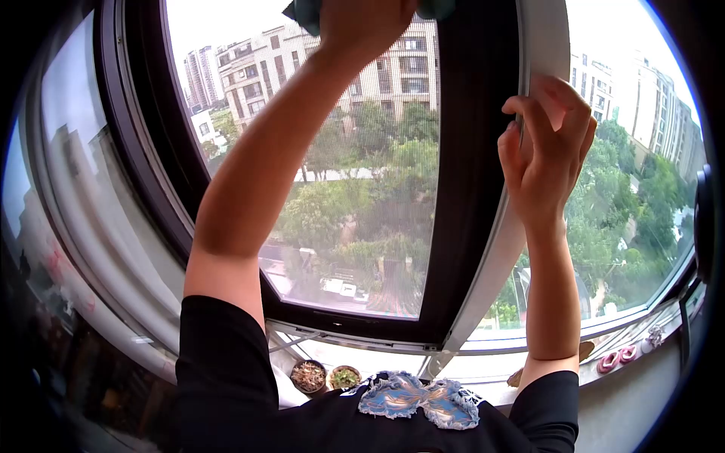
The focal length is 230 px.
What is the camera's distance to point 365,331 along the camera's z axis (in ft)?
2.020

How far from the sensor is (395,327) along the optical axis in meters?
0.581

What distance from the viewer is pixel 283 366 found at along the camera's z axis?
808 millimetres

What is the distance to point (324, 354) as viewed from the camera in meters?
1.102

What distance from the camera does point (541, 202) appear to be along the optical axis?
0.162 metres

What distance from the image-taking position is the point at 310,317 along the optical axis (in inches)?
27.61

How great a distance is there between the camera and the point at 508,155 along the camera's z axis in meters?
0.172

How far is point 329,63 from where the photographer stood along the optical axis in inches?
7.04
